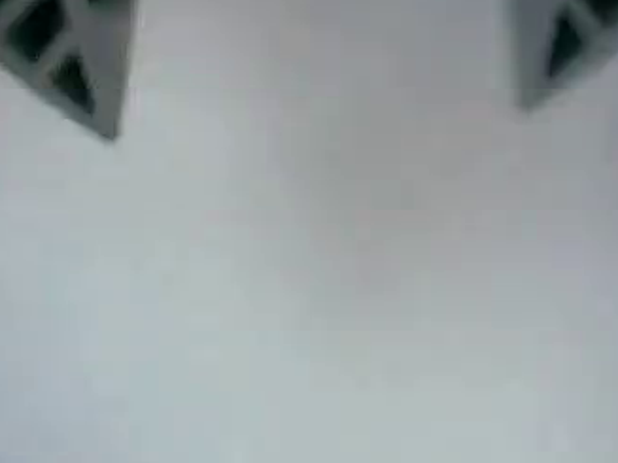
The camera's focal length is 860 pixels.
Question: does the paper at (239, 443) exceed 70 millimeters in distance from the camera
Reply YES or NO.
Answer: YES.

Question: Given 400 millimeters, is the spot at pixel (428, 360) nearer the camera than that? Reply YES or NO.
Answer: YES.

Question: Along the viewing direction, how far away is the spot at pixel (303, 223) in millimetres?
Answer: The depth of the spot at pixel (303, 223) is 167 millimeters.

